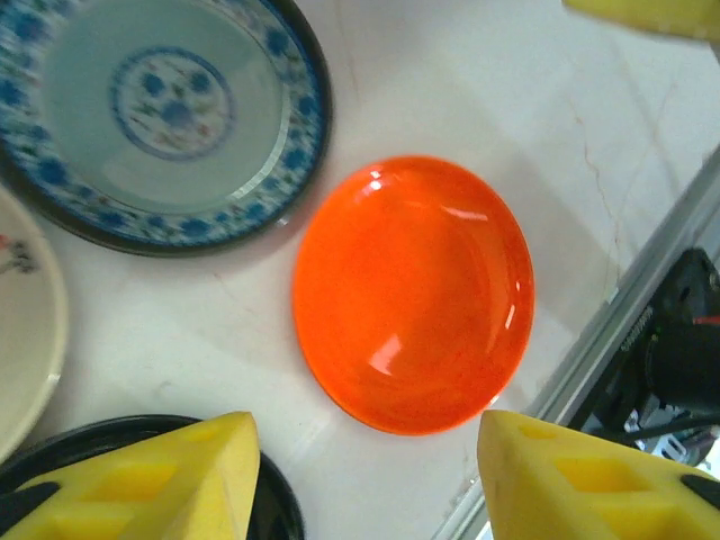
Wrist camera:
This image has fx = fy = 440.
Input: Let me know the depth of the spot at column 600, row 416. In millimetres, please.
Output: Looks like 302 millimetres.
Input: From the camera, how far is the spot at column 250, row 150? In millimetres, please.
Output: It's 220 millimetres away.
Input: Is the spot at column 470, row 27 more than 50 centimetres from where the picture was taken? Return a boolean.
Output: False
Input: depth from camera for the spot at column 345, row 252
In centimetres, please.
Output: It's 23.4 centimetres away.
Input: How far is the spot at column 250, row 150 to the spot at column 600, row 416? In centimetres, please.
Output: Roughly 28.5 centimetres in a straight line.
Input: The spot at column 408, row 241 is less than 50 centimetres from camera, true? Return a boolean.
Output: True
